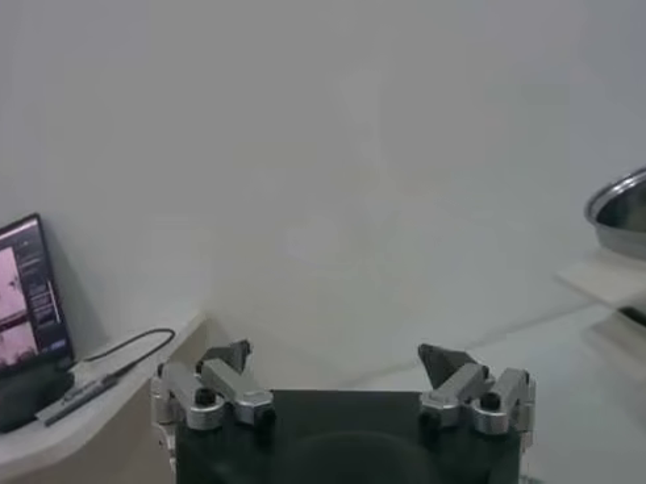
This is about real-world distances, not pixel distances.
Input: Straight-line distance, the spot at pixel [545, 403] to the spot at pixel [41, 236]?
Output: about 80.0 cm
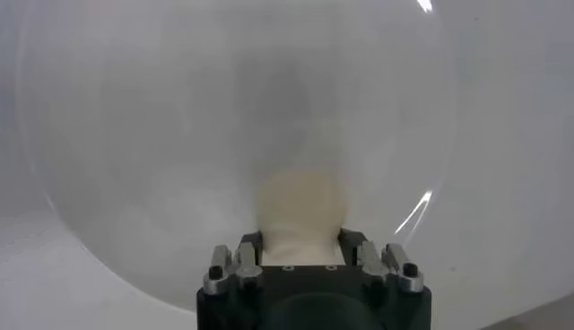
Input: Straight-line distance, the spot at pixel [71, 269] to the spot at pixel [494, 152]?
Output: about 39.9 cm
